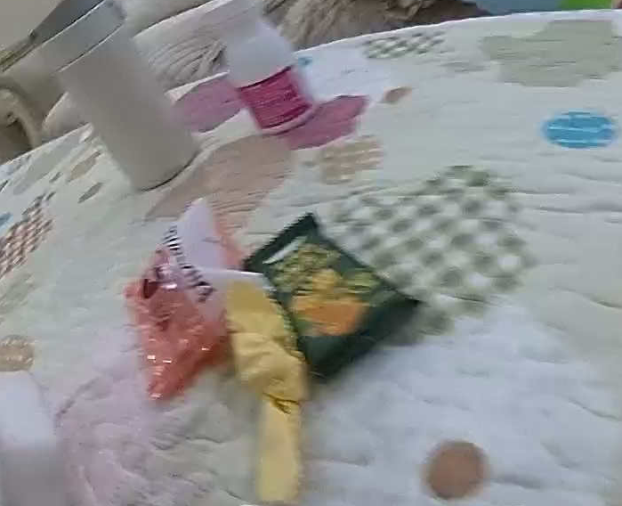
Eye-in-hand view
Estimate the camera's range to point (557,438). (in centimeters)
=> Around 15.8cm.
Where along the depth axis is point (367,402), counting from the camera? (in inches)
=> The depth is 7.8in.
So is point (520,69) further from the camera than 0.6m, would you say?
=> No
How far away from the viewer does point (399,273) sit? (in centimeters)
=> Approximately 24.2cm.
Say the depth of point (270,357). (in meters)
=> Maybe 0.205m.
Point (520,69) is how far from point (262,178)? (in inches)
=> The distance is about 7.4in.
